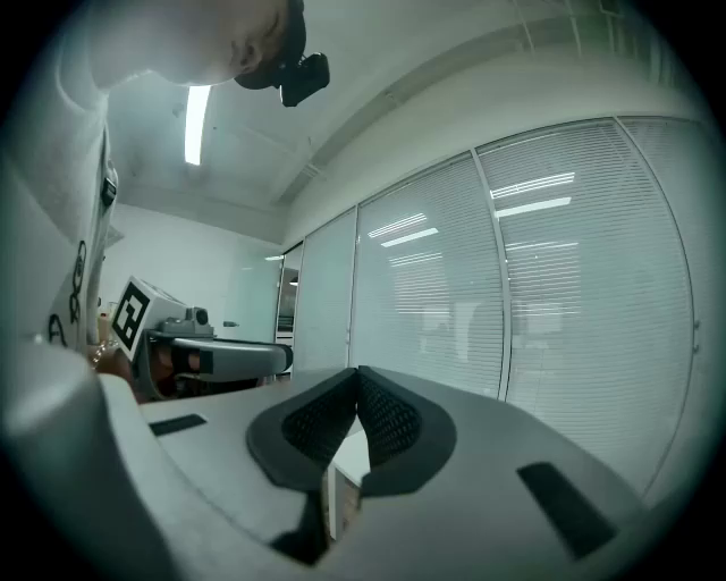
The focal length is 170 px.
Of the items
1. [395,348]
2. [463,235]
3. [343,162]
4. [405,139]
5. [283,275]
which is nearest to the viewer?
[463,235]

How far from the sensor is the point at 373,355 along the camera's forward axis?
114.0 cm

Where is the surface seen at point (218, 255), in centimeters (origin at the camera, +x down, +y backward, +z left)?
(-47.5, -210.8, 218.8)

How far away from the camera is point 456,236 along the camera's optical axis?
34.57 inches

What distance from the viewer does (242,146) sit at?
175.6 cm

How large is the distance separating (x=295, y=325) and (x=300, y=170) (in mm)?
2198

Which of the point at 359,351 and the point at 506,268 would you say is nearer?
the point at 506,268

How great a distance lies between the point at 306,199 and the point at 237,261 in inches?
58.06

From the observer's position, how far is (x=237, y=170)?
213.9 cm

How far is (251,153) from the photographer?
1908 mm

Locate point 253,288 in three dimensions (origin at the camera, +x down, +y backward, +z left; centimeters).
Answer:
(2.2, -247.9, 176.9)

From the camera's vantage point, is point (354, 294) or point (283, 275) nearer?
point (354, 294)

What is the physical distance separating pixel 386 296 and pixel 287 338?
229.9 cm

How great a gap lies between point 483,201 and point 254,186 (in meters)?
3.471

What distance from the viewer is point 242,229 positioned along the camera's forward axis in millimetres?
2460

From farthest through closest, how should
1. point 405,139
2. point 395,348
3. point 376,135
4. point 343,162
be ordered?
point 343,162 > point 376,135 > point 405,139 > point 395,348

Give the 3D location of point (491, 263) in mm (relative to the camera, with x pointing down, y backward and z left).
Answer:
(-117, -730, -633)

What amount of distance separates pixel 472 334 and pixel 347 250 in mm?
1171

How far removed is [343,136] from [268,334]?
10.352 ft

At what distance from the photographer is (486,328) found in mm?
709

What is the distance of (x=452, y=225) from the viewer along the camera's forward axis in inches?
35.67

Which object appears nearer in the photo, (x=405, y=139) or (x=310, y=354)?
(x=405, y=139)

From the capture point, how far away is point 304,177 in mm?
2536
